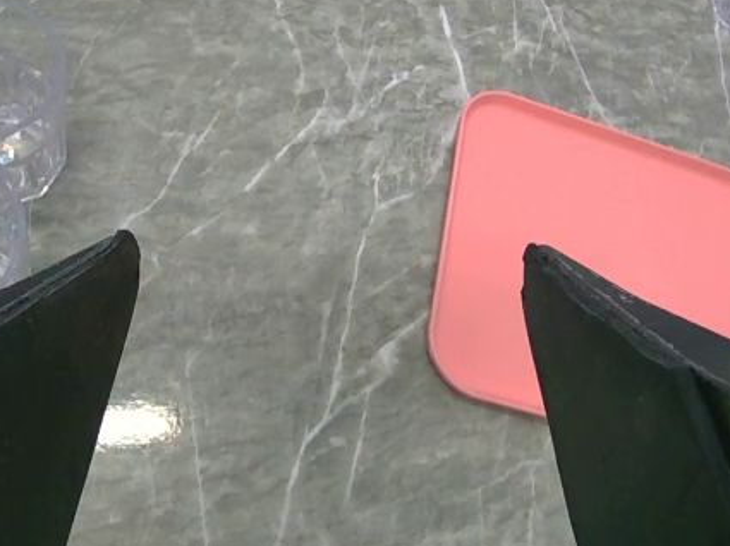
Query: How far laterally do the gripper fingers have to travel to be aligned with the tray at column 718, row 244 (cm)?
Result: 26.8 to the right
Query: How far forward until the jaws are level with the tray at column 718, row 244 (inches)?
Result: 7.6
